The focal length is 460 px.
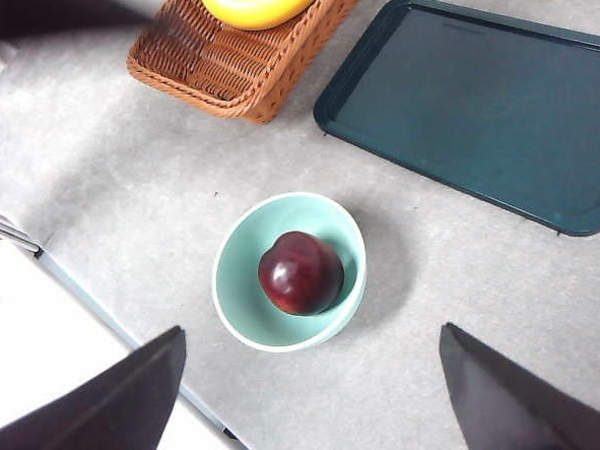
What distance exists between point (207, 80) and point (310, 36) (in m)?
0.138

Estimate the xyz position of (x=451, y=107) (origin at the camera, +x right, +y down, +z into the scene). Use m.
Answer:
(0.130, -0.101, 0.391)

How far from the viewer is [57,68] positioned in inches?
26.08

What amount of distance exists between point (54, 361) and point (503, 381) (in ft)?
1.533

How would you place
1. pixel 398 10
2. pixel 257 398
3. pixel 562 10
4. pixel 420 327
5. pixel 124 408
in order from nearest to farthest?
pixel 124 408
pixel 420 327
pixel 257 398
pixel 562 10
pixel 398 10

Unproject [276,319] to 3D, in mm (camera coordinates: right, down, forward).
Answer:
(-18, 75, 362)

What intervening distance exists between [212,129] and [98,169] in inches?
5.93

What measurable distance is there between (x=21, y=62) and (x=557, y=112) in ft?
2.405

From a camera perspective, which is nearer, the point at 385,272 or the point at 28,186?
the point at 385,272

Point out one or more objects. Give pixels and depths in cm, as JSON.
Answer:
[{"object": "dark tray", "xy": [487, 109], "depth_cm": 37.7}, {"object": "plum", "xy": [302, 272], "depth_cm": 32.2}, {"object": "teal bowl", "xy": [235, 312], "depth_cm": 34.4}]

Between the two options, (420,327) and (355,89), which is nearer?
(420,327)

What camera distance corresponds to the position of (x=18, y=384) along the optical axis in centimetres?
45.5

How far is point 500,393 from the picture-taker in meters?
0.088

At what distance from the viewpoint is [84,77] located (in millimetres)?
627

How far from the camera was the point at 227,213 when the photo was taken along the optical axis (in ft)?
1.455

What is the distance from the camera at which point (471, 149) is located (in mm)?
368

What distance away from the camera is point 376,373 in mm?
332

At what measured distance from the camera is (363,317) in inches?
13.88
